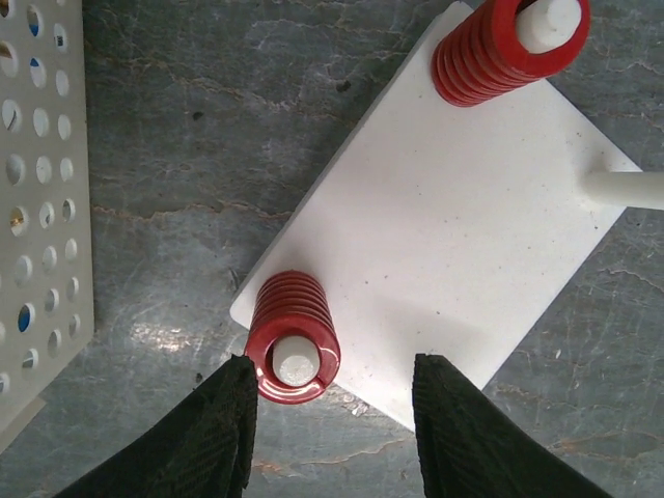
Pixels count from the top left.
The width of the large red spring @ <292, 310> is 2.8 centimeters.
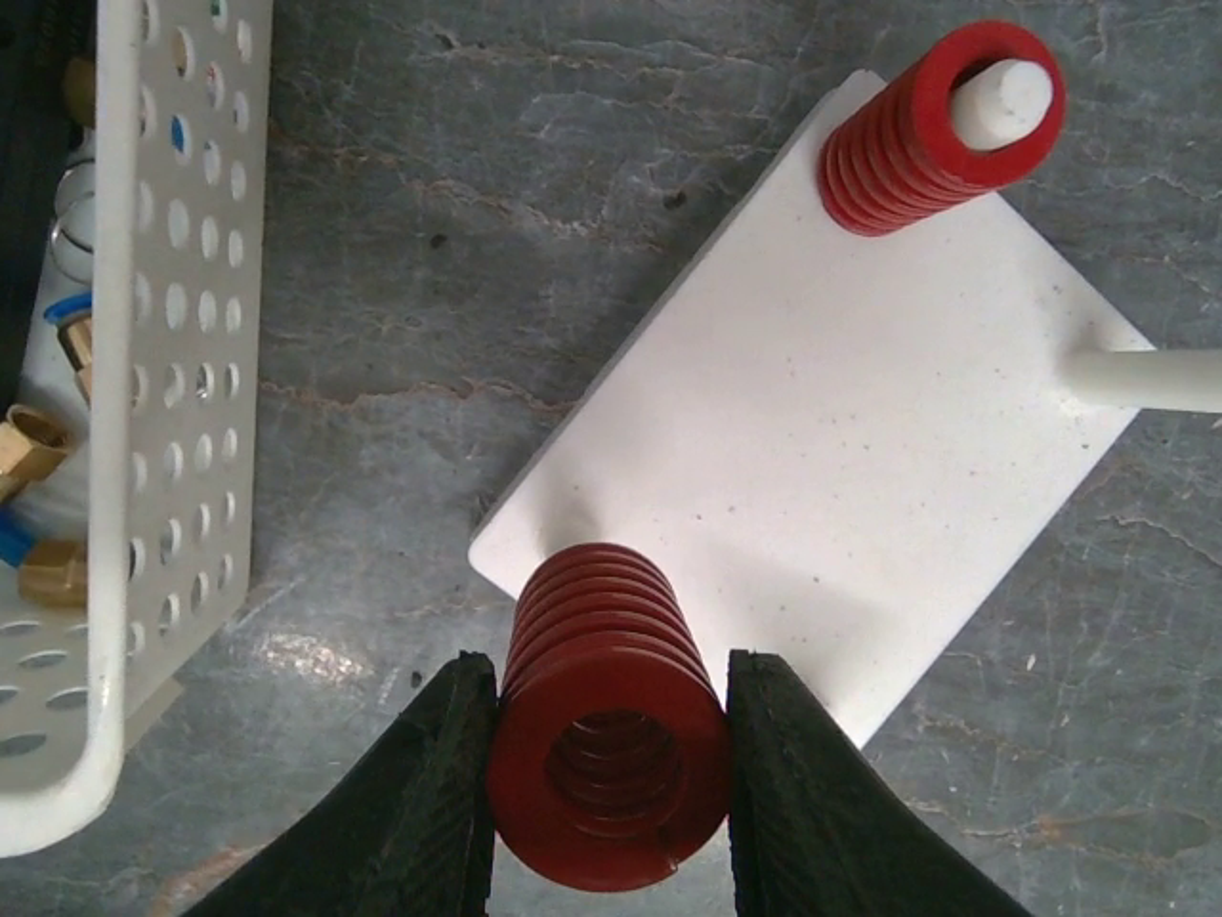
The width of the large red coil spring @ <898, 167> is 2.8 centimeters.
